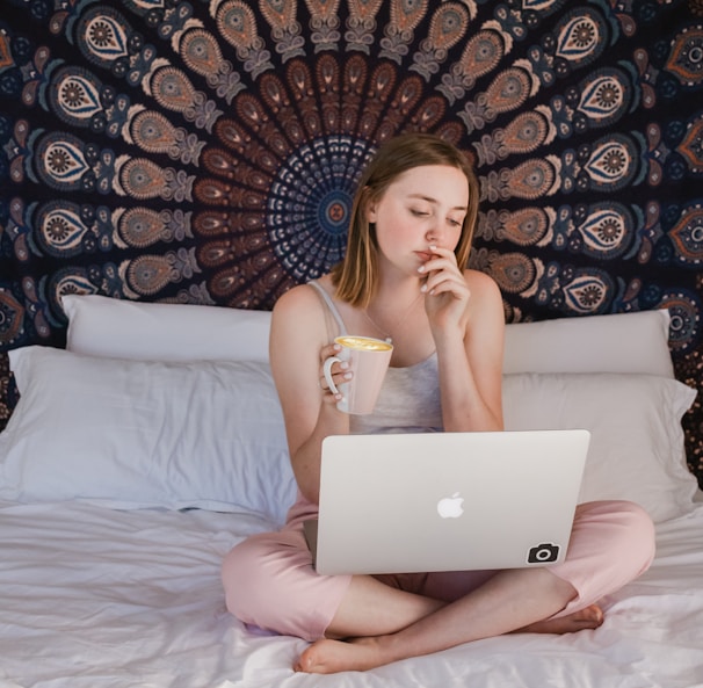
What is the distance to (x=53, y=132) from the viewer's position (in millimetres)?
2172

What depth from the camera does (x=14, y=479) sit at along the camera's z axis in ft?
5.97

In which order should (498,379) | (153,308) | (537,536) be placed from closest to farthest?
(537,536), (498,379), (153,308)

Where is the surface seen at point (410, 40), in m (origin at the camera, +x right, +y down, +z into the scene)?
(0.16, -0.83, 2.21)

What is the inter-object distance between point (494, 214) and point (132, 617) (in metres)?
1.46

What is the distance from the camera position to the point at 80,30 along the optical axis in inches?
84.3

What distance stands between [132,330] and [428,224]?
0.94m

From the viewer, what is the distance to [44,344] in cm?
225

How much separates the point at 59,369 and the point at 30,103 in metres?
0.75

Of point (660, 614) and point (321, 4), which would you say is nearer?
point (660, 614)

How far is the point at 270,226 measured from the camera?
2262 mm

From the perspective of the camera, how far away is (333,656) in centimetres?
118

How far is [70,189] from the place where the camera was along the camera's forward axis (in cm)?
220

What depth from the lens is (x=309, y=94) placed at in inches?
87.5

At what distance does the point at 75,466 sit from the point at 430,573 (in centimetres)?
87

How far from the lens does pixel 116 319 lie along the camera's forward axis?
2.13 meters

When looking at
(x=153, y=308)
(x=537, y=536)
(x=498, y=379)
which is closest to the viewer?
(x=537, y=536)

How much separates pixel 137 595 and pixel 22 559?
25cm

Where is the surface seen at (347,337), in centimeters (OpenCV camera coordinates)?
(-1, -1, 124)

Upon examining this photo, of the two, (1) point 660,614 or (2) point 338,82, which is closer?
(1) point 660,614

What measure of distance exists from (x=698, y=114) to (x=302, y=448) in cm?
150

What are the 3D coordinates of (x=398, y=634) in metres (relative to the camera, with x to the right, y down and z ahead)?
(0.07, 0.45, 1.26)
